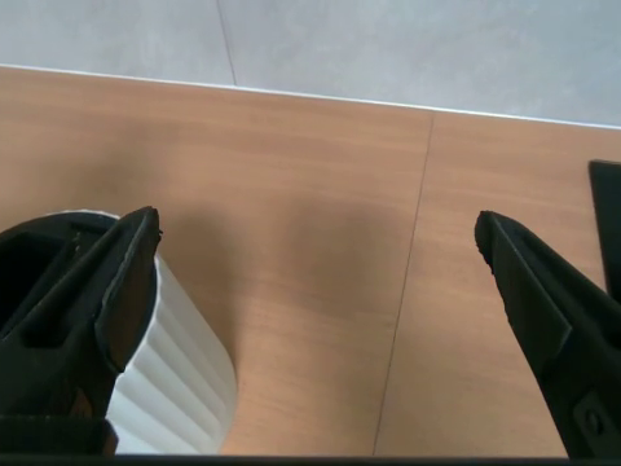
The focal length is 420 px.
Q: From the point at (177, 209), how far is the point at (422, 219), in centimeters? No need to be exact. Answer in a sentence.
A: Taking depth into account, the point at (177, 209) and the point at (422, 219) are 32 cm apart.
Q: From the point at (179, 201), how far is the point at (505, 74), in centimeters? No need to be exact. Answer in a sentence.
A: Taking depth into account, the point at (179, 201) and the point at (505, 74) are 48 cm apart.
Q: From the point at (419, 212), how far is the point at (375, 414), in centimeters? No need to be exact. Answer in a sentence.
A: Taking depth into account, the point at (419, 212) and the point at (375, 414) are 25 cm apart.
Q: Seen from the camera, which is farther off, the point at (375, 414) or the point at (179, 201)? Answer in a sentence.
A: Of the point at (375, 414) and the point at (179, 201), the more remote from the camera is the point at (179, 201).
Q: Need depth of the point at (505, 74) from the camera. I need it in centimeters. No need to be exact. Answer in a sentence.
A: The camera sees the point at (505, 74) at a depth of 59 cm.
